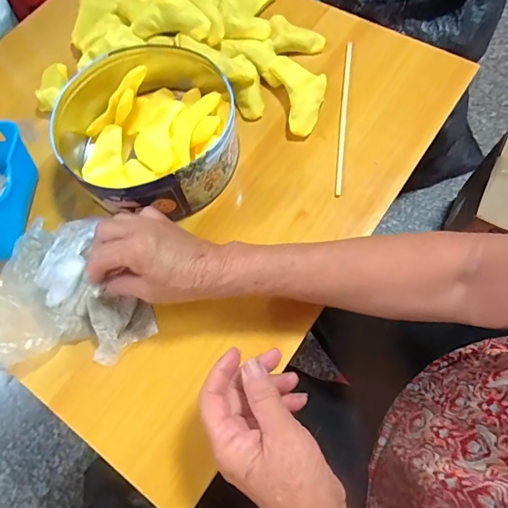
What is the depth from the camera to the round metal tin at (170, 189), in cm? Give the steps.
Edges: (48, 136), (238, 136)
Physical span across the line of sight: about 21.2 cm
Span in pixels = 238 - 48 = 190 px
Focal length: about 400 px
Distance = focal length * physical span / span in pixels = 400 * 21.2 / 190 = 44.6 cm
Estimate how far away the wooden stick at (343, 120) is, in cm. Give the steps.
Edges: (349, 41), (337, 197)
Physical span across the line of sight: about 18.7 cm
Span in pixels = sqrt((349 - 337)^2 + (197 - 41)^2) = 156 px
Distance = focal length * physical span / span in pixels = 400 * 18.7 / 156 = 47.9 cm
